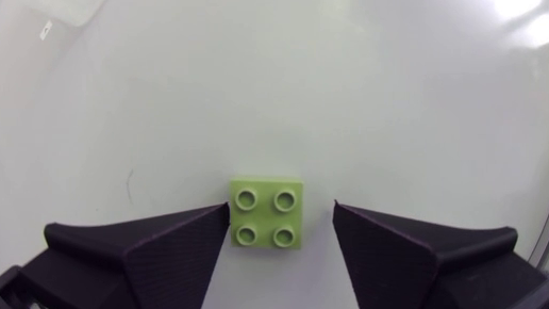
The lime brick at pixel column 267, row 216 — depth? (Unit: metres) 0.104
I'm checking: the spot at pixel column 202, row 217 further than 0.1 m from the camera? no
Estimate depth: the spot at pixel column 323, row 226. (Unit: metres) 0.120
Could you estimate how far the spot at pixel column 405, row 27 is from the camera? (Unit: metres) 0.116
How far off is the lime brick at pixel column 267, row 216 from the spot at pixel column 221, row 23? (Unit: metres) 0.106
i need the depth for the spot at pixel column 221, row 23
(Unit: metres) 0.120
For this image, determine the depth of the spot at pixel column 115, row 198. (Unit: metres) 0.124
